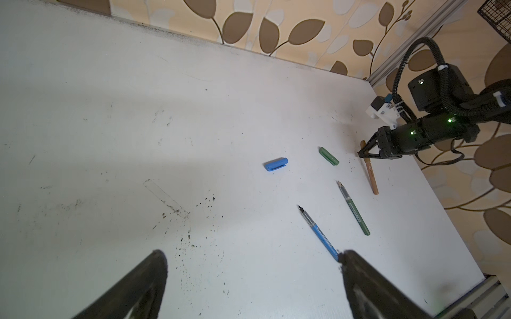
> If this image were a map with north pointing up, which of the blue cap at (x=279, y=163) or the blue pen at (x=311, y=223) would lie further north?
the blue cap
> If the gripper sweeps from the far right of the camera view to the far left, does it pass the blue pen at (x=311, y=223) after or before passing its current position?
before
